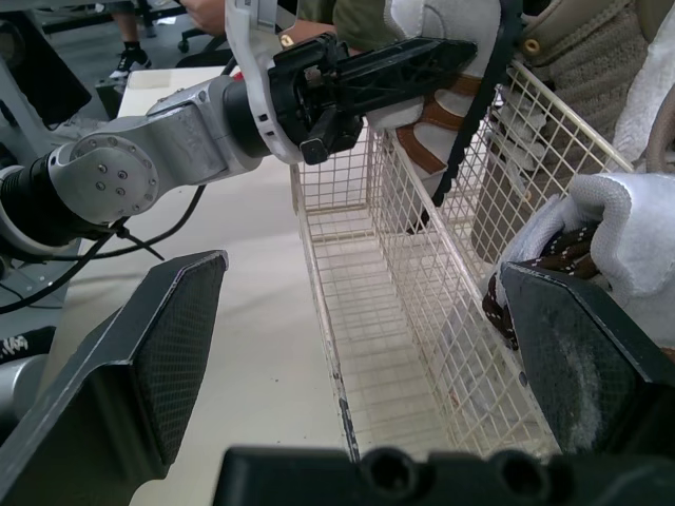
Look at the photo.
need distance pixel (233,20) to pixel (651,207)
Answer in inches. 7.8 inches
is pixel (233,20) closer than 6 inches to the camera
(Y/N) N
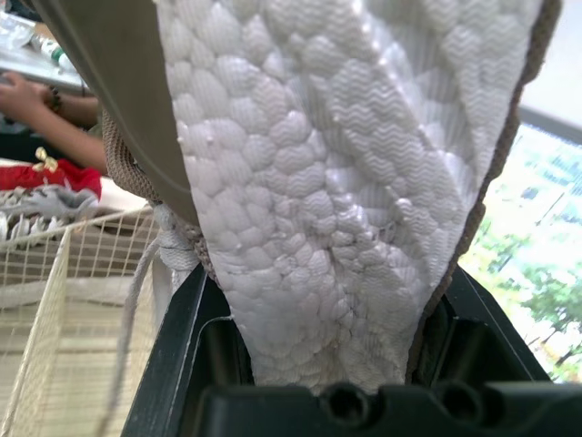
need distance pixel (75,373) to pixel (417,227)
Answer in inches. 14.6 inches
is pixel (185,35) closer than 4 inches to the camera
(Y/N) Y
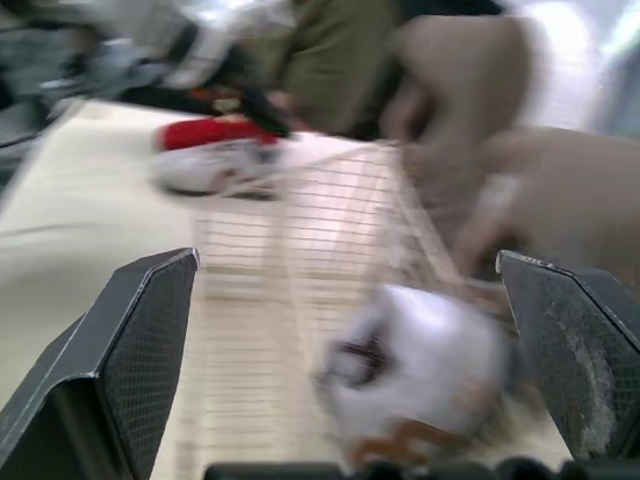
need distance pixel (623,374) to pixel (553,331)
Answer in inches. 0.7 inches
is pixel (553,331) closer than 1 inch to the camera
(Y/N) N
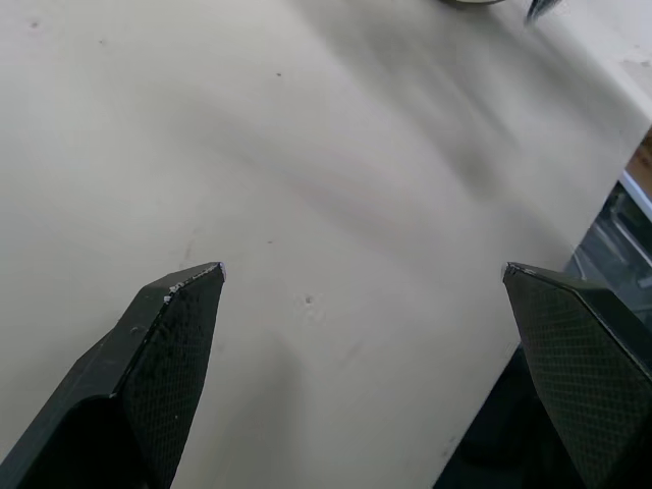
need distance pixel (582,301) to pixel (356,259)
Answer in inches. 2.9 inches
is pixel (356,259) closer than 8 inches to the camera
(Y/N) Y
